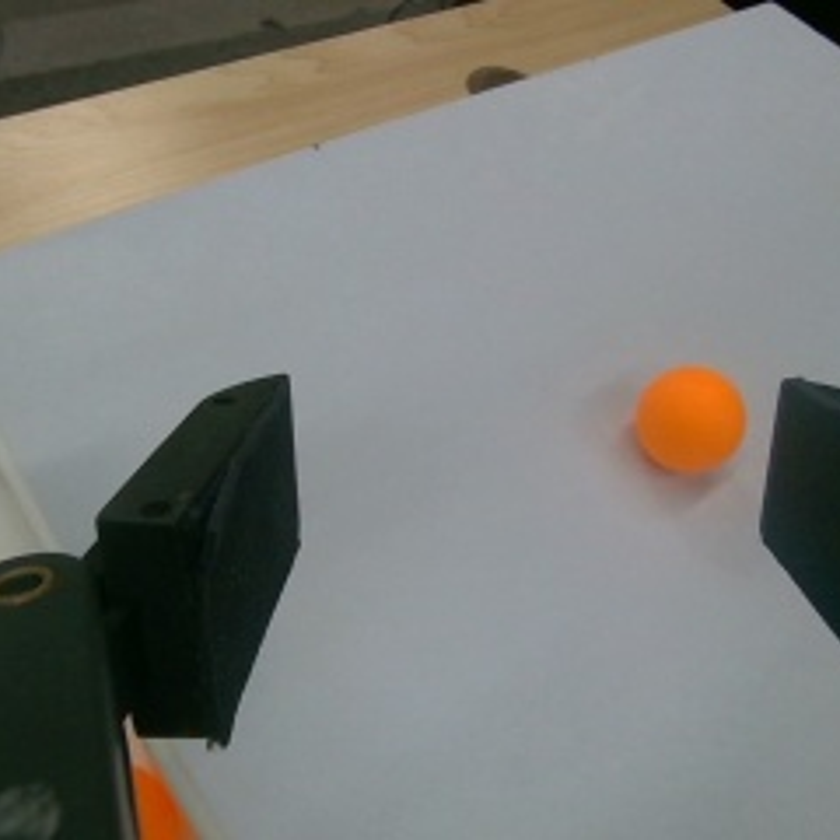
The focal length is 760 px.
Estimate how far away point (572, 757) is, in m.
0.229
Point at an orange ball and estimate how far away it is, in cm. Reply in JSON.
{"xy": [687, 411], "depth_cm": 27.3}
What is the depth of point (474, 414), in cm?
29.3
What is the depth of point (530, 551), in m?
0.265
